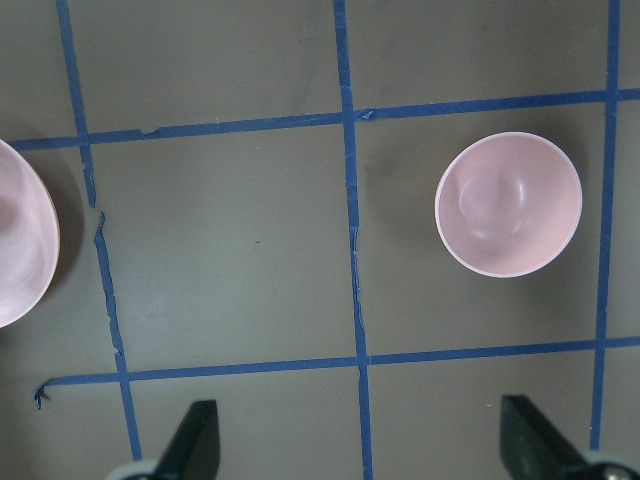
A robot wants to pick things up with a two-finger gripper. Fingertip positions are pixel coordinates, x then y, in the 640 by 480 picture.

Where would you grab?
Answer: [[486, 188], [585, 196]]

